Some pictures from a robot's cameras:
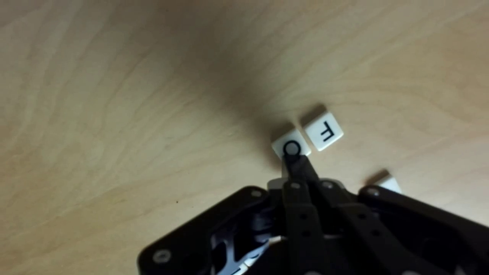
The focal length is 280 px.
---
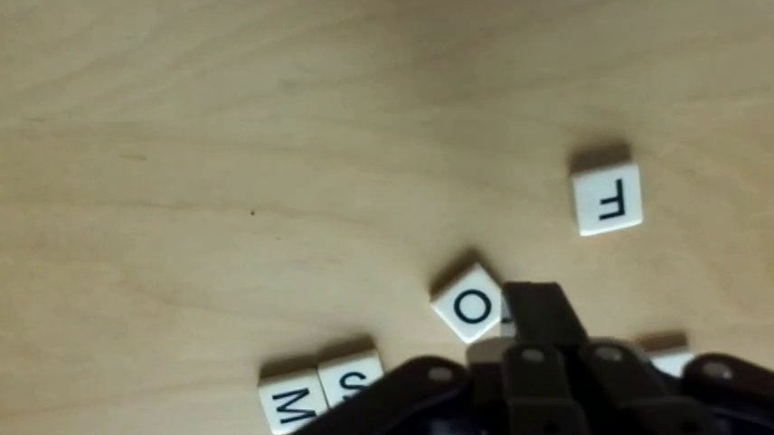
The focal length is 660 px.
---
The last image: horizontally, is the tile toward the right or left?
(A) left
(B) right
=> B
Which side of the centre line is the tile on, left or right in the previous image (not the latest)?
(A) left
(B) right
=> B
